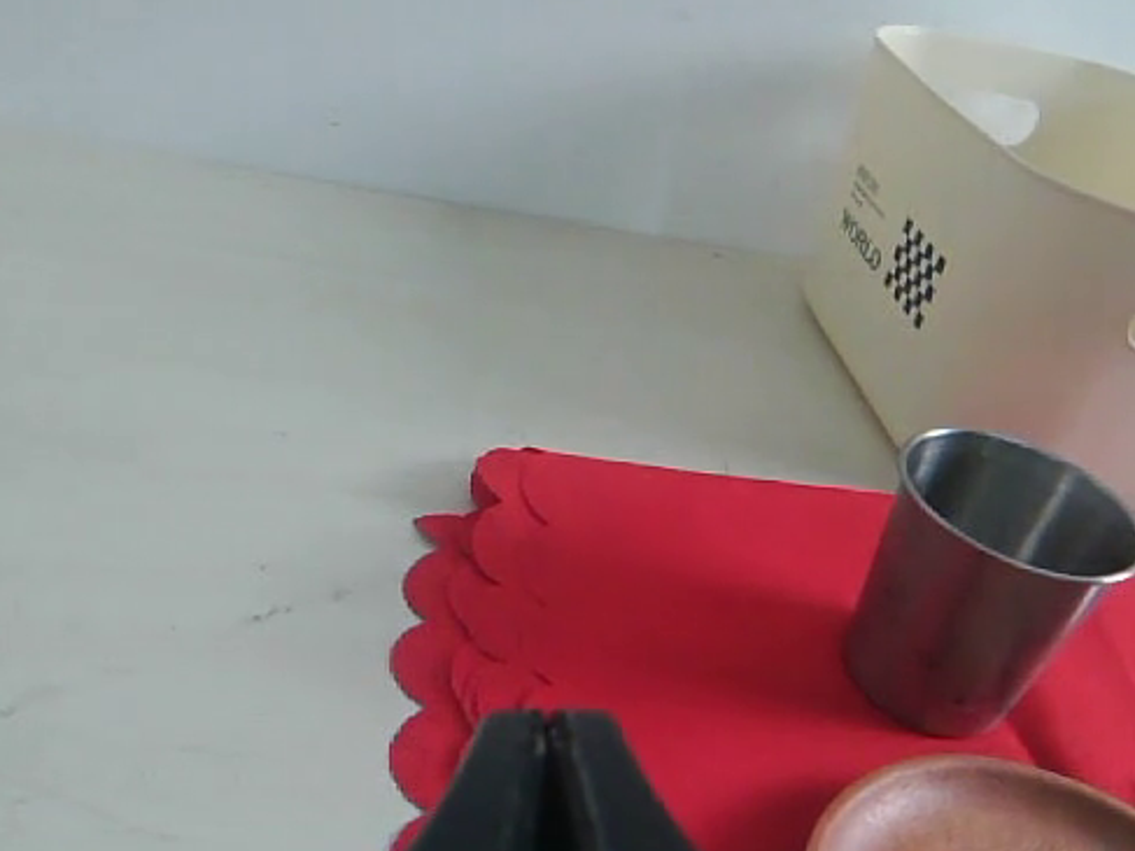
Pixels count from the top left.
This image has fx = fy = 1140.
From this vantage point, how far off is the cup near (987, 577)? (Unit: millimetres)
Around 330 mm
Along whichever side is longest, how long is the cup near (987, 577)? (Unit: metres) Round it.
Around 0.10 m
